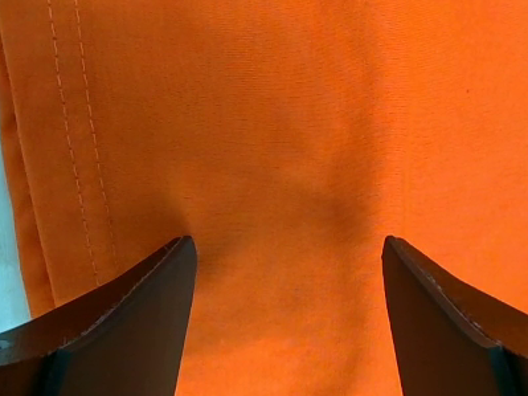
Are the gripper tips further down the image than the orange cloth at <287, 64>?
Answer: yes
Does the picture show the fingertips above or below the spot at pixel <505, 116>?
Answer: below
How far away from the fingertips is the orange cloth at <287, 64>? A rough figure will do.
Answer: 0.05 metres
